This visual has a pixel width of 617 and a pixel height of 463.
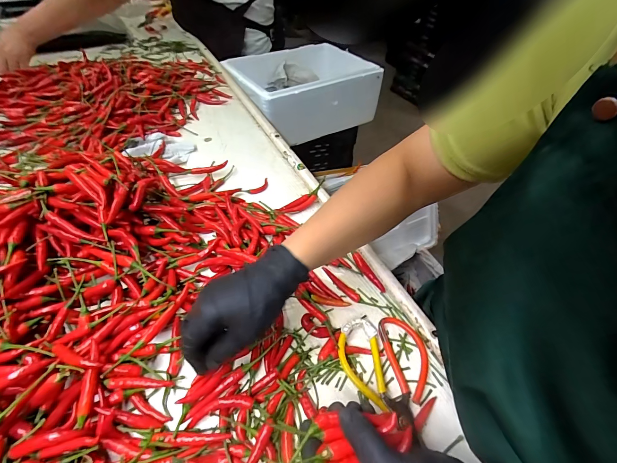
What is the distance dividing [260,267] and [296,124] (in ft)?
2.39

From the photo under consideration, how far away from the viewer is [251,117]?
0.74 meters

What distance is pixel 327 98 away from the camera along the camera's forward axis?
922 mm

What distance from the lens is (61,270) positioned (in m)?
0.39

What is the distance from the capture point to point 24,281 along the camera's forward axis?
0.35 m

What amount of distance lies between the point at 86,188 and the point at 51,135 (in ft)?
1.31

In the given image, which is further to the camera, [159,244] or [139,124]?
[139,124]

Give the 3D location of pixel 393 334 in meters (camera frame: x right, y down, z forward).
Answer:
(0.106, 0.128, 0.381)

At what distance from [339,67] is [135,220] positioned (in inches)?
41.01

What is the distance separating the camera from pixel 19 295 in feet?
1.13

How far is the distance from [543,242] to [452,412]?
0.751 ft

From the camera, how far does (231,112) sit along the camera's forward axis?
0.77m

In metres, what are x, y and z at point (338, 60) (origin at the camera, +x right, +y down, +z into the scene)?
(0.117, -0.655, 1.169)

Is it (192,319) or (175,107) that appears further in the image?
(175,107)

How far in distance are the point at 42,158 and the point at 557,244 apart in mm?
783

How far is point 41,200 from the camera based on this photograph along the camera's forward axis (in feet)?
1.25

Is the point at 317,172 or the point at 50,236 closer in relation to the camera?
the point at 50,236

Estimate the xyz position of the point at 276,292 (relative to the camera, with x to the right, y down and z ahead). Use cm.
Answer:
(-2.9, 5.5, 27.5)

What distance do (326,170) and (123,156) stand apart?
2.578 ft

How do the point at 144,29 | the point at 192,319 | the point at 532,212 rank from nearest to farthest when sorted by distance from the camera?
the point at 532,212 → the point at 192,319 → the point at 144,29

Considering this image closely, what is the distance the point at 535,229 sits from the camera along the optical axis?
0.20m

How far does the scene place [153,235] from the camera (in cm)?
42.8

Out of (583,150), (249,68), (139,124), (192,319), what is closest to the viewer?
(583,150)
